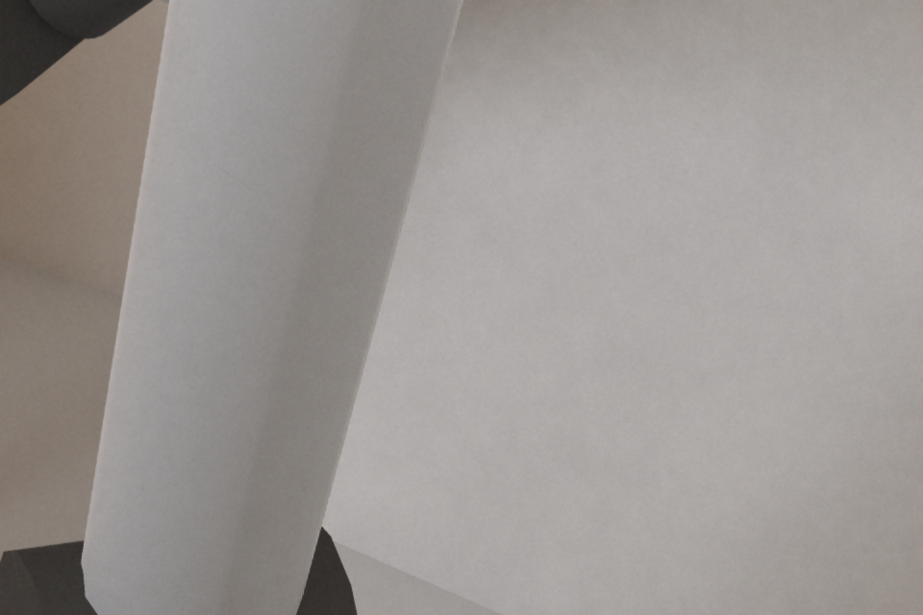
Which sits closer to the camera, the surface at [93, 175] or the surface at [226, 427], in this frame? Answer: the surface at [226, 427]
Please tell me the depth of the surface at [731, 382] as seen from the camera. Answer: approx. 26.6 inches
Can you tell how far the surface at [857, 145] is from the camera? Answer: approx. 24.6 inches
